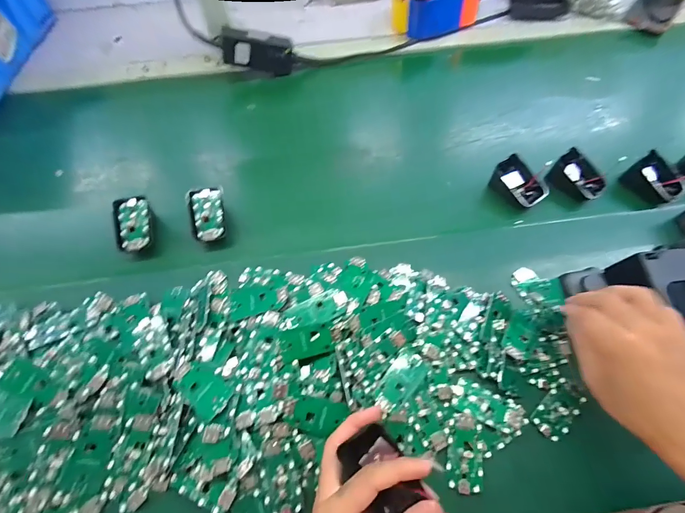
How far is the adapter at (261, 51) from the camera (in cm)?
56.8
